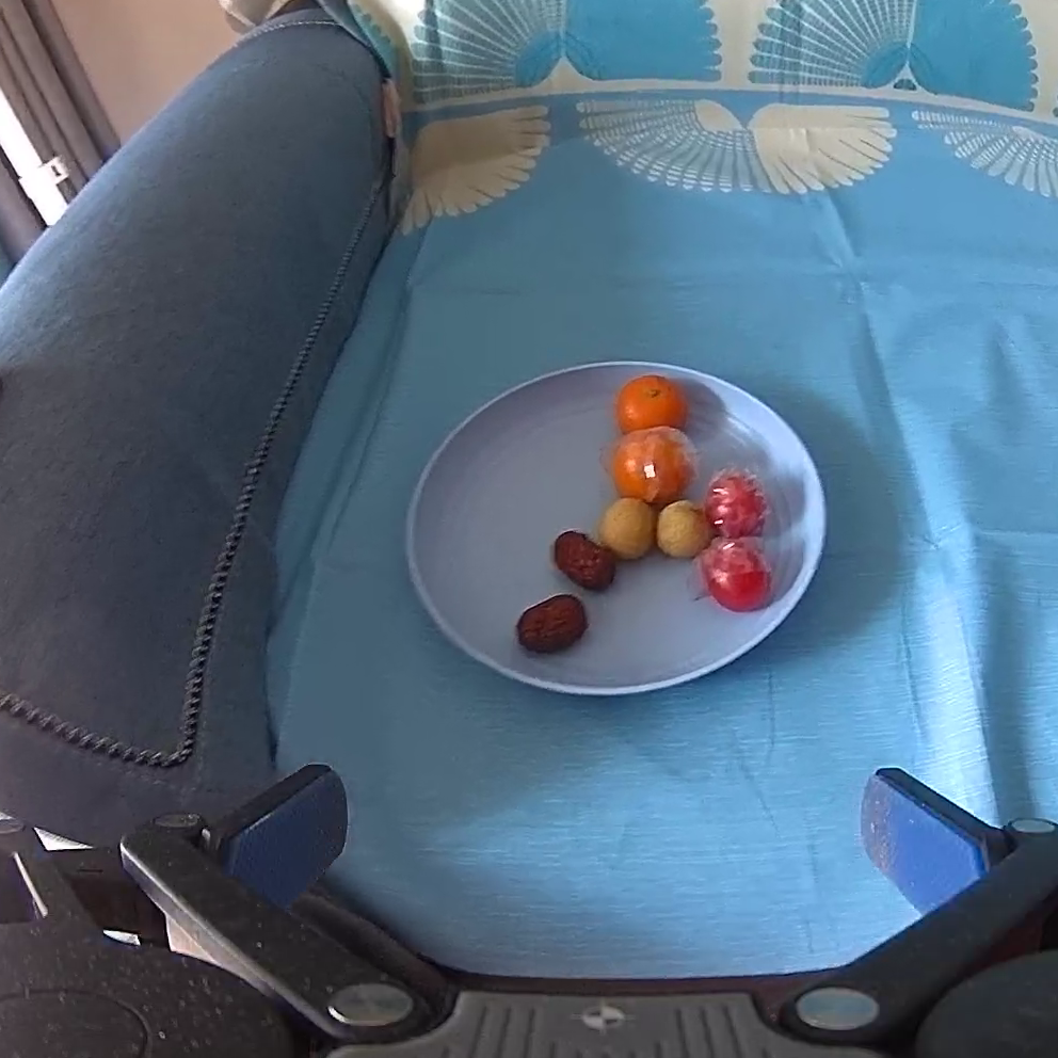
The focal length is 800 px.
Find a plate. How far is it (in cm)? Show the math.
Pixel: (516, 479)
Edge pixels: (407, 528), (824, 528)
Size in pixels = 824 - 407 = 417 px
Actual size ~ 20.1 cm
Distance from the camera = focal length * actual size / size in pixels = 800 * 20.1 / 417 = 38.6 cm
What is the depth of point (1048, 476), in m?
0.391
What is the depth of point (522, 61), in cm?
58.0
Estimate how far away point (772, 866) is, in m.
0.306
